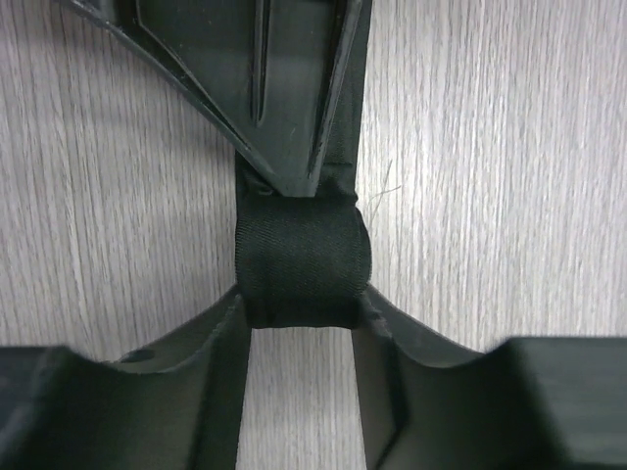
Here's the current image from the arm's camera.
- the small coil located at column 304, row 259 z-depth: 11.8 cm
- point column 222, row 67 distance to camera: 10.9 cm
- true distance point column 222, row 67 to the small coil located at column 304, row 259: 6.1 cm
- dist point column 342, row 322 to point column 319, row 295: 1.4 cm
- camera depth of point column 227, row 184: 15.6 cm
